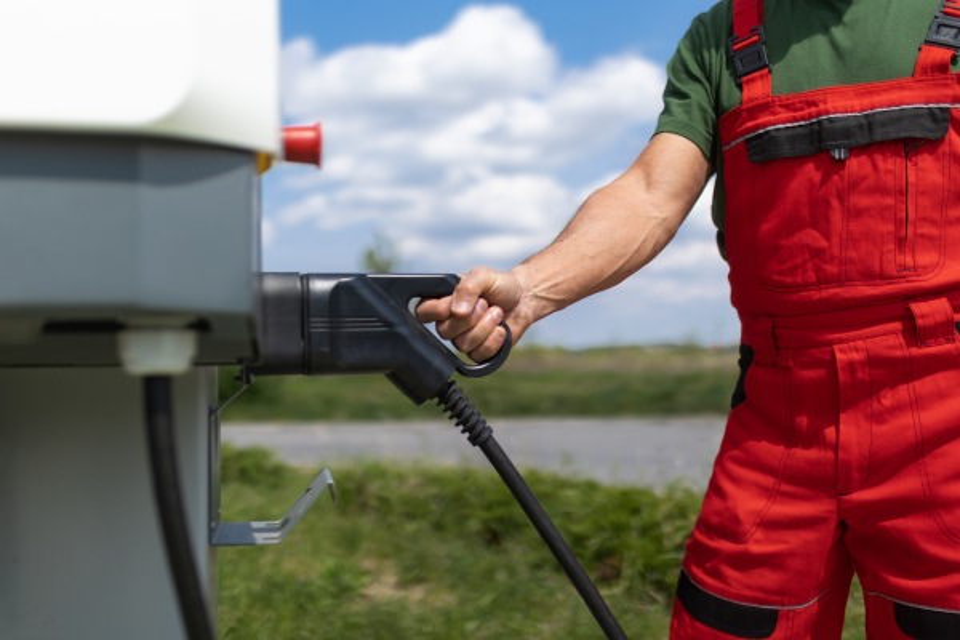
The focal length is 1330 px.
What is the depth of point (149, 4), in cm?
114.5
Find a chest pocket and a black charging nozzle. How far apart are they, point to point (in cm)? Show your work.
Chest pocket: pixel (850, 197), depth ≈ 170.9 cm
Black charging nozzle: pixel (359, 328), depth ≈ 143.8 cm
Gap in the image plane ≈ 63.0 cm
Depth gap = 170.9 - 143.8 = 27.1 cm
Total distance = √(gap in the image plane² + depth gap²) = √(63.0² + 27.1²) = 68.6 cm
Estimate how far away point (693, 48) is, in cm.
190.6
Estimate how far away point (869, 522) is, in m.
1.706
